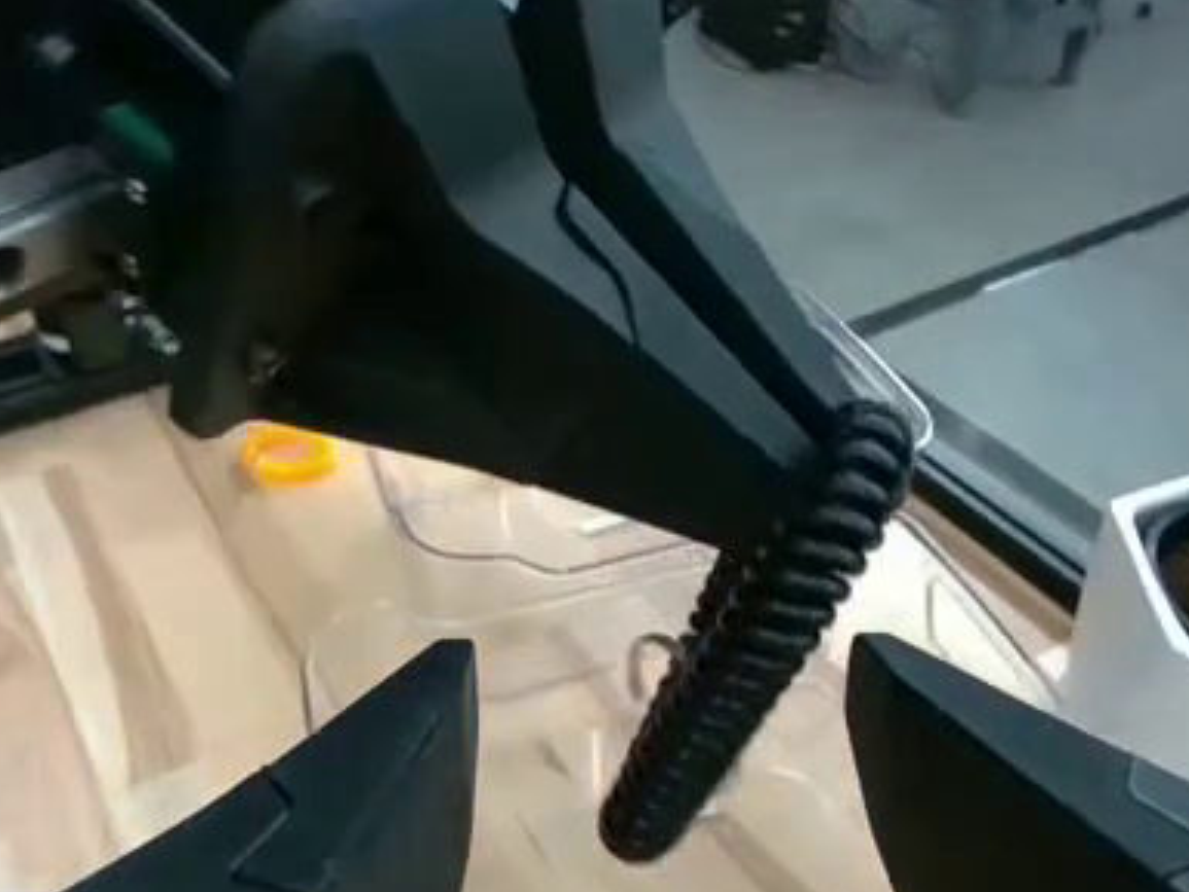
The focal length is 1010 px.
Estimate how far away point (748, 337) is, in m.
0.116
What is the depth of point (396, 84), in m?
0.087
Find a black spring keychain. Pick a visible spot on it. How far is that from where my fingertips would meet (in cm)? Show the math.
Where the fingertips would meet: at (686, 692), depth ≈ 10.9 cm
Black spring keychain: at (755, 637), depth ≈ 10.6 cm
Forward = object depth − fingertip depth = 10.6 − 10.9 = -0.3 cm
Right of the fingertips ≈ 0.7 cm
Down from the fingertips ≈ -0.6 cm
Total distance = √(forward² + right² + down²) = √((-0.3)² + 0.7² + (-0.6)²) = 1.0 cm
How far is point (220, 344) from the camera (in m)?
0.102
